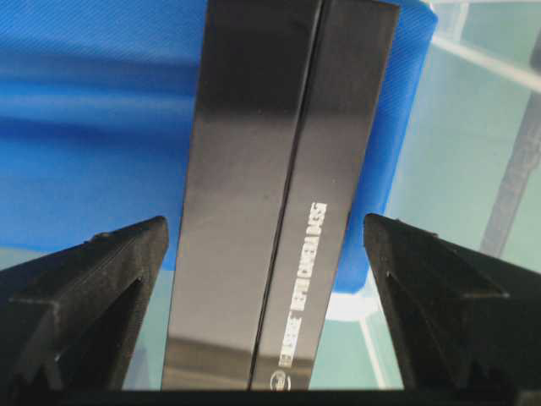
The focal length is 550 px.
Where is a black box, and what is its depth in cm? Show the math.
Pixel: (292, 74)
Edges: (186, 184), (350, 205)
Span in pixels = √((350 − 186)² + (205 − 184)²) = 165 px
True span ≈ 5.2 cm
Distance from the camera = focal length × true span / span in pixels = 550 × 5.2 / 165 = 17.3 cm
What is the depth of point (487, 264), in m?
0.107
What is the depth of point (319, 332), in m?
0.189
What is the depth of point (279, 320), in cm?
18.6
